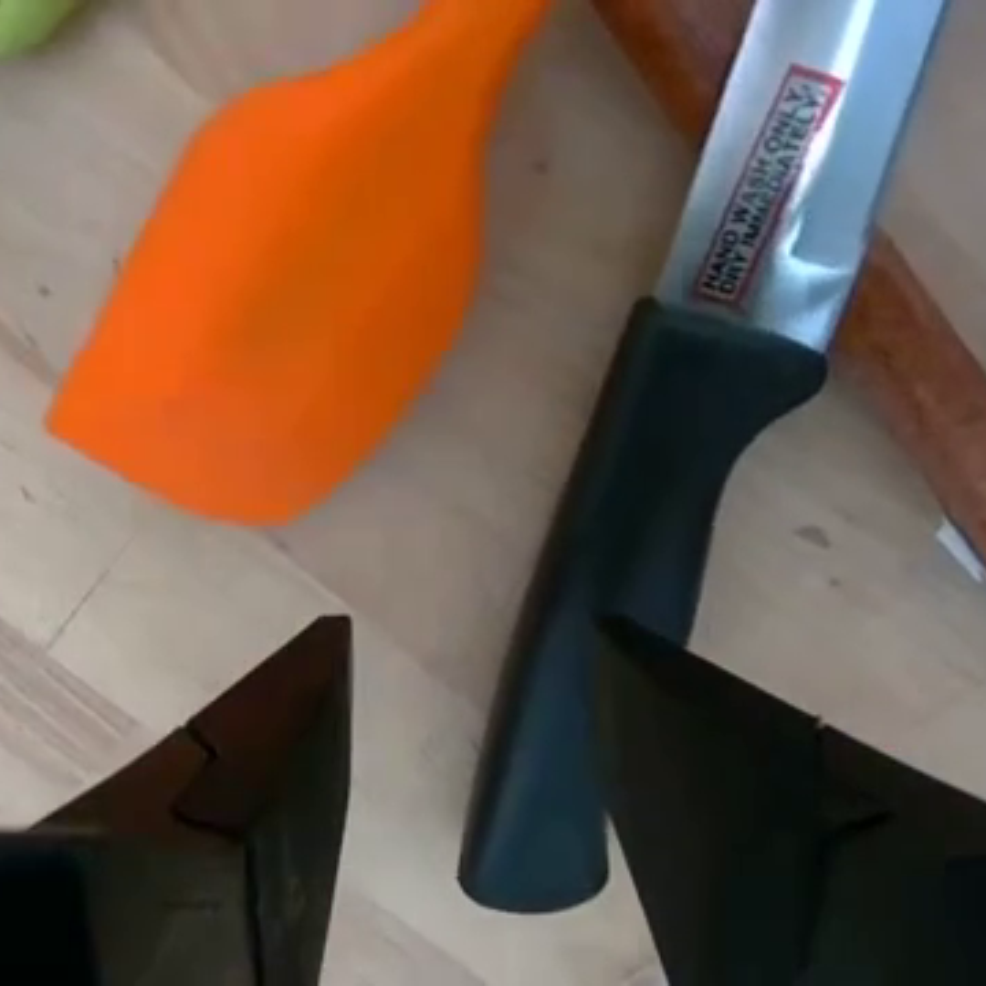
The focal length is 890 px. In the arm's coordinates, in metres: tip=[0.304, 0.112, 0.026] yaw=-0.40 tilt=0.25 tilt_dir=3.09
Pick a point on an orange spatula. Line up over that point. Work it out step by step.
Orange spatula: pixel (297, 286)
Where the gripper would land: (494, 549)
Error right in the picture ≈ -0.024 m
Error up in the picture ≈ 0.042 m
Picture right, in the arm's axes = (cos(yaw), sin(yaw)) = (cos(-0.40), sin(-0.40)) = (0.921, -0.389)
Picture up, in the arm's axes = (-sin(yaw), cos(yaw)) = (0.389, 0.921)
Move = error right × picture right + error up × picture up = -0.024 × (0.921, -0.389) + 0.042 × (0.389, 0.921) = (-0.006, 0.048) m
New position = tip + move = (0.304, 0.112) + (-0.006, 0.048) = (0.298, 0.160) m
Distance to move = √((-0.006)² + 0.048²) = 0.048 m
Lined up to begin with (within 0.02 m)? 0.048 ≥ 0.02, so no
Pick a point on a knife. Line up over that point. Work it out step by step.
Knife: pixel (664, 508)
Where the gripper would land: (494, 549)
Error right in the picture ≈ 0.022 m
Error up in the picture ≈ 0.016 m
Picture right, in the arm's axes = (cos(yaw), sin(yaw)) = (cos(-0.40), sin(-0.40)) = (0.921, -0.389)
Picture up, in the arm's axes = (-sin(yaw), cos(yaw)) = (0.389, 0.921)
Move = error right × picture right + error up × picture up = 0.022 × (0.921, -0.389) + 0.016 × (0.389, 0.921) = (0.026, 0.006) m
New position = tip + move = (0.304, 0.112) + (0.026, 0.006) = (0.330, 0.118) m
Distance to move = √(0.026² + 0.006²) = 0.027 m
Lined up to begin with (within 0.02 m)? 0.027 ≥ 0.02, so no
